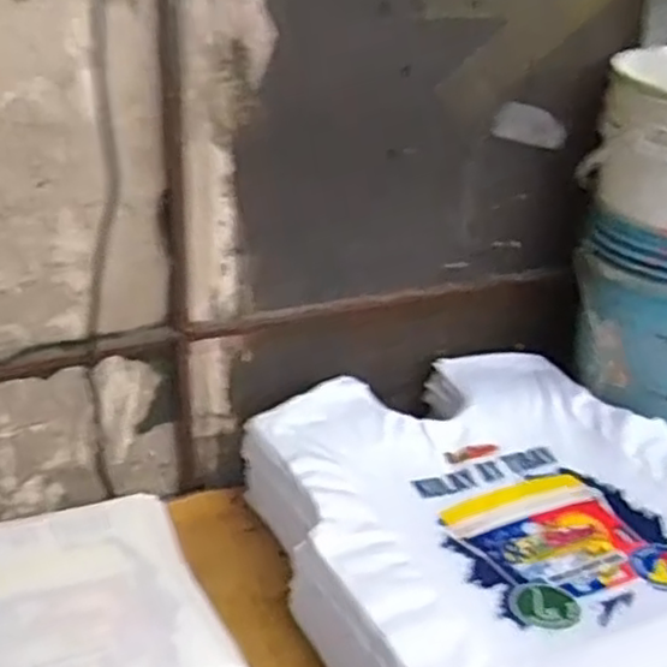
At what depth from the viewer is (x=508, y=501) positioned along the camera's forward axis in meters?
1.02

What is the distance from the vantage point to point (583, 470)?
3.642 ft

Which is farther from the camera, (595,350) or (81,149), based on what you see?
(595,350)

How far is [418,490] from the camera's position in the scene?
1027 millimetres

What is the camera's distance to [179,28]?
94.2 cm

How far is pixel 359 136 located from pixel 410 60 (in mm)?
115

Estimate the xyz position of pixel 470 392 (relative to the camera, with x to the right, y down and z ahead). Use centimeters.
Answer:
(19.8, 8.8, 120.6)

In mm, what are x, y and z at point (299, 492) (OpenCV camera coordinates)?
(-39, 191, 992)

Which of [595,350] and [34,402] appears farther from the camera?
[595,350]

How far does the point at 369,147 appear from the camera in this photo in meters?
1.18

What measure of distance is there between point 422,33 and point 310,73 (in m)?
0.15

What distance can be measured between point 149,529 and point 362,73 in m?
0.65

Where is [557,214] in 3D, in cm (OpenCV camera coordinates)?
(32.8, -16.9, 125.2)

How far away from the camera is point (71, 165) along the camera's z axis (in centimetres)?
95.0

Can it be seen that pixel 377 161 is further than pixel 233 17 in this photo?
Yes

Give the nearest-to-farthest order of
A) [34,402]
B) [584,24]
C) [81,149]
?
[81,149] → [34,402] → [584,24]

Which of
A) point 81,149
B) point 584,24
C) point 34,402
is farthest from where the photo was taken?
point 584,24

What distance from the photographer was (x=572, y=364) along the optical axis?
1.28 meters

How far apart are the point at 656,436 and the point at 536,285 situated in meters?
0.29

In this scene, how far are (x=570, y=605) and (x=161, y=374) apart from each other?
1.895 feet

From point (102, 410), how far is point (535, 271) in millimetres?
654

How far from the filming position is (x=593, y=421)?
3.857ft

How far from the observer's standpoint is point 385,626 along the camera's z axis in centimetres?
80.2
